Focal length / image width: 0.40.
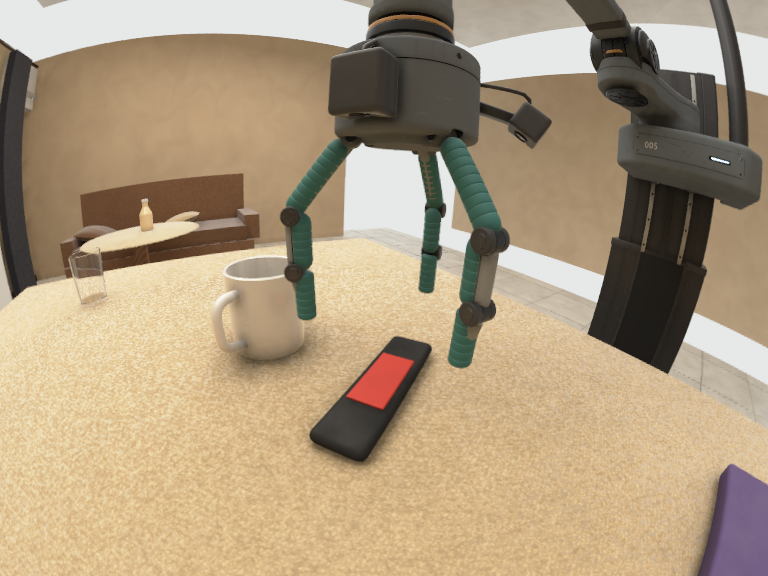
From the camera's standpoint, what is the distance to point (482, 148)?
502.1 centimetres

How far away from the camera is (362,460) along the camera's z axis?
0.642 feet

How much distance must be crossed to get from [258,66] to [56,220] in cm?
336.6

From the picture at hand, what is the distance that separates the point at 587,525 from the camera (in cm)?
13.1

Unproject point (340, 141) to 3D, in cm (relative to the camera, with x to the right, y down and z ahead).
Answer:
(-2.9, -9.9, 18.9)

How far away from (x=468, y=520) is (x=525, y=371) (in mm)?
203

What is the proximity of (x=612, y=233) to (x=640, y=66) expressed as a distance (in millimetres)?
4212

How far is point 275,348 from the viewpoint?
1.008 feet

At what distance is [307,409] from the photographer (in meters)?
0.249

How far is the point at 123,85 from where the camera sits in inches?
84.76

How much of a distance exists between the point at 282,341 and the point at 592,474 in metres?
0.323

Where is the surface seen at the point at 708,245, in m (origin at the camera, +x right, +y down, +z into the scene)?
(3.971, -0.520, 2.167)

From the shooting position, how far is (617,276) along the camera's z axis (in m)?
0.589

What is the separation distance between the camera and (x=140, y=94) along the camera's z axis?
92.34 inches

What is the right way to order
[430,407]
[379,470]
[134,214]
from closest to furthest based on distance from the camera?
[379,470]
[430,407]
[134,214]

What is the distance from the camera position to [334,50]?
11.407 ft

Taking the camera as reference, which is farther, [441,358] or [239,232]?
[239,232]

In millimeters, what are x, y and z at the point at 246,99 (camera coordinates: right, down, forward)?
(-1793, -2457, 3160)

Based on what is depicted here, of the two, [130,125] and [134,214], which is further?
[130,125]

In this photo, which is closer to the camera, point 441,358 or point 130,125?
point 441,358

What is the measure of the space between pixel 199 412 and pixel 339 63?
285mm

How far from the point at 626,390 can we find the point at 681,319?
429 millimetres

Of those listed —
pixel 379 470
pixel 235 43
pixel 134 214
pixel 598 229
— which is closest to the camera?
pixel 379 470
